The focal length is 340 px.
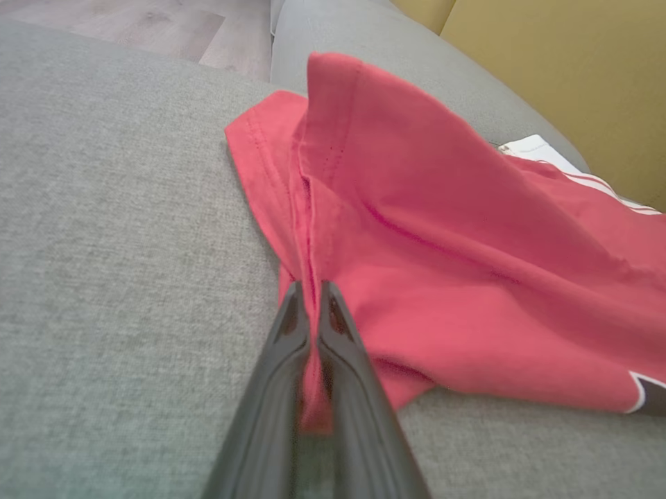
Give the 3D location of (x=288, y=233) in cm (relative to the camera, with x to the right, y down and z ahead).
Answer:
(-1.5, -0.6, 12.0)

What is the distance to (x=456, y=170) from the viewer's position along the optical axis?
135mm

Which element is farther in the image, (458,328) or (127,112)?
(127,112)

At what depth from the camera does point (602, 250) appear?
17.1cm

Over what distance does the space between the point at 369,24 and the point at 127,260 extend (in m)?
0.843

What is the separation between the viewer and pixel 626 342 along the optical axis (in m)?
0.140

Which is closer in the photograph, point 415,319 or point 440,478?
point 440,478

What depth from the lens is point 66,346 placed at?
0.260ft

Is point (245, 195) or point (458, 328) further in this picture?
point (245, 195)

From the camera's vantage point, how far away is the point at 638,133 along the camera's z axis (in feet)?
2.053

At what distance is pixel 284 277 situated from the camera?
115 mm

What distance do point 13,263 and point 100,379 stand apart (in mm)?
46

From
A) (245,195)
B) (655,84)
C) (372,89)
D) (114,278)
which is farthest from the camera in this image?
(655,84)

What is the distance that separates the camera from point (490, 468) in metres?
0.097

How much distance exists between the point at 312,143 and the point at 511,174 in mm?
79

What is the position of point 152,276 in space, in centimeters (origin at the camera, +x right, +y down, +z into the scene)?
(-5.5, 0.8, 10.1)

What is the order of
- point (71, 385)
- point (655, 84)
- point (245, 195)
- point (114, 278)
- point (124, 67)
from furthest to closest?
point (655, 84)
point (124, 67)
point (245, 195)
point (114, 278)
point (71, 385)

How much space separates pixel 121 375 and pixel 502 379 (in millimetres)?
110

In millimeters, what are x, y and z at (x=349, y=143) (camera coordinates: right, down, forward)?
(6, -40, 129)

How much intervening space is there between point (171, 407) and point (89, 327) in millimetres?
31

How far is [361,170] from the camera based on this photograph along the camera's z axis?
0.133 metres

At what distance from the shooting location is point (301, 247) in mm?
112
